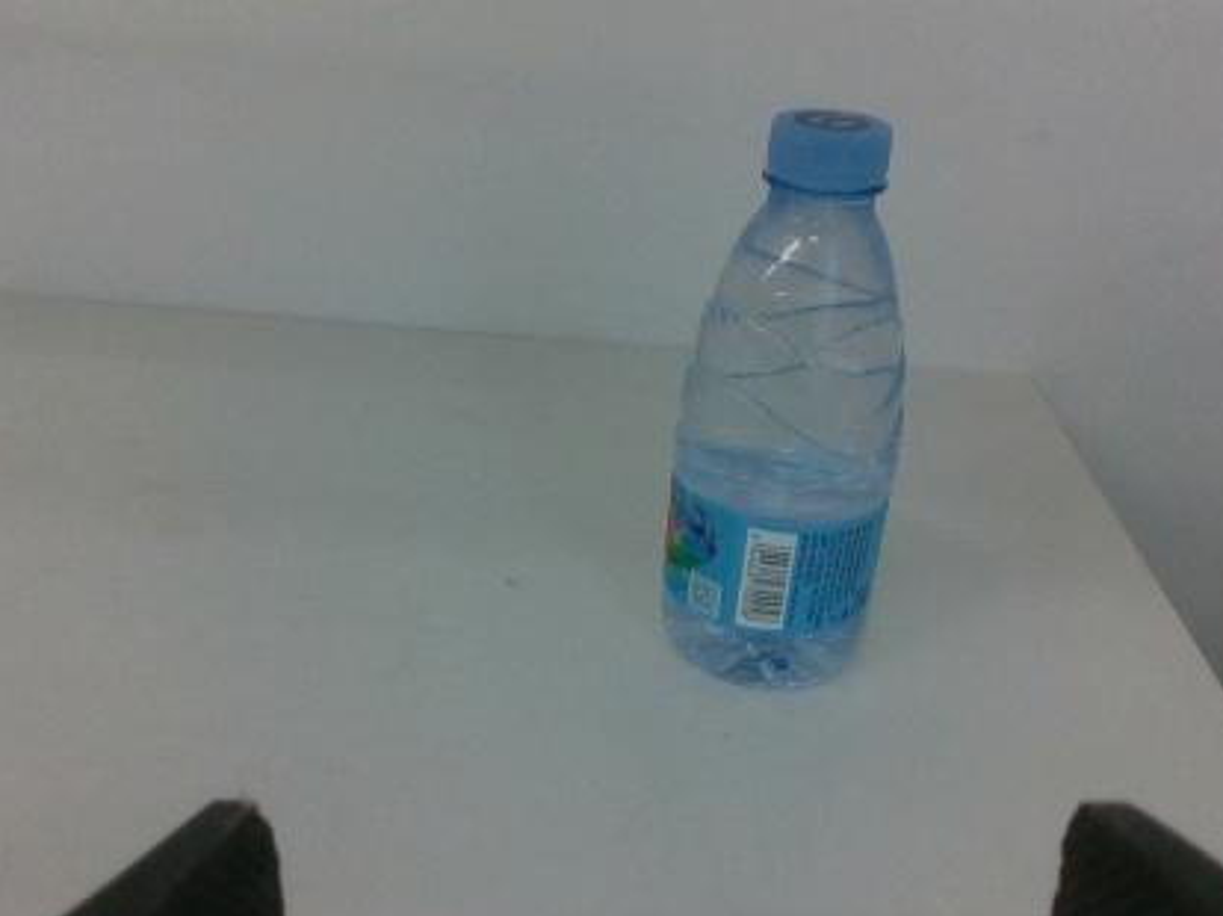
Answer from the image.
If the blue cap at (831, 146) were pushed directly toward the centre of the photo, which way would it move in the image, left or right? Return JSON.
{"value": "left"}
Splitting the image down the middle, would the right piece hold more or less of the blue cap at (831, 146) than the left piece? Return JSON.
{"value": "more"}
